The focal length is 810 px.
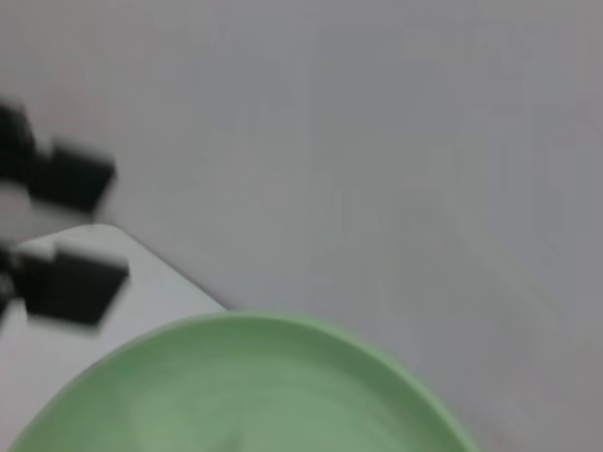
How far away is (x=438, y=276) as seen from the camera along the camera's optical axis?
468 millimetres

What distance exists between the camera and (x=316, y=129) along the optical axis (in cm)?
50.7

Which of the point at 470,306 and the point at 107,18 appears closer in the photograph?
the point at 470,306

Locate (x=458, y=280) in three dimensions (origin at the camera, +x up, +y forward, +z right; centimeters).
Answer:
(-3.1, 45.7, 8.8)

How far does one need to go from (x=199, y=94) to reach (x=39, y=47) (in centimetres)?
24.1

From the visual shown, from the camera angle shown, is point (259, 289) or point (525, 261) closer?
point (525, 261)

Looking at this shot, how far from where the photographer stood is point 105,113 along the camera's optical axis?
0.698 metres

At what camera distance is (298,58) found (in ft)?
1.637

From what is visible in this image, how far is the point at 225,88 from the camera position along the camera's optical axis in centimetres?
56.4

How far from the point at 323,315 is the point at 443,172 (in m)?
0.165

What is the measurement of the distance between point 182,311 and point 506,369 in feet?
0.943

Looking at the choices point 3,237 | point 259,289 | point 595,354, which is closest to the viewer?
point 595,354

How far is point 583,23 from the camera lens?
13.96 inches

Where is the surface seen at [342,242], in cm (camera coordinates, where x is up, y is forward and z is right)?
(-1.1, 52.2, 2.6)

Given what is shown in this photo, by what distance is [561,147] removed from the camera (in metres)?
0.381

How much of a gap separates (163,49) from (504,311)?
1.054 ft

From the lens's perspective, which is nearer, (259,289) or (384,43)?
(384,43)

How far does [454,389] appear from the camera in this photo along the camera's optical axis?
19.18 inches

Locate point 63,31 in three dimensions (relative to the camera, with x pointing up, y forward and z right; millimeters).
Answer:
(167, 709, -204)

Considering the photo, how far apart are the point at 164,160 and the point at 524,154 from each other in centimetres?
33.6

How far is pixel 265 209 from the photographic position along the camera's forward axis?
22.55 inches

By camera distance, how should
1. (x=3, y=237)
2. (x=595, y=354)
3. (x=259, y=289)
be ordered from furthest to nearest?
1. (x=3, y=237)
2. (x=259, y=289)
3. (x=595, y=354)

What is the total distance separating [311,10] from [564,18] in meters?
0.165
